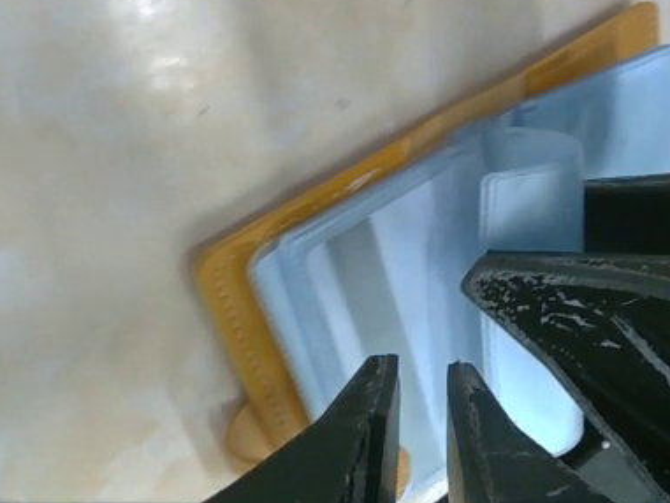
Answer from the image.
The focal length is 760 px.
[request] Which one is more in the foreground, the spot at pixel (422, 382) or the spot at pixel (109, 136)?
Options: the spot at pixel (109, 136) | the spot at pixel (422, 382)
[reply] the spot at pixel (109, 136)
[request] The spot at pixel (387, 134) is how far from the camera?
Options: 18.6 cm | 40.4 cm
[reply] 18.6 cm
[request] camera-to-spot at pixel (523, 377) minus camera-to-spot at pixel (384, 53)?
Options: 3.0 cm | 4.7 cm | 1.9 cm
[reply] 3.0 cm
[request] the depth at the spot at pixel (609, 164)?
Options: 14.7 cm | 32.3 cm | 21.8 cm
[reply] 21.8 cm
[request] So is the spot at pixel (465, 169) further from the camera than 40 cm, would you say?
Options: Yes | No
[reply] No
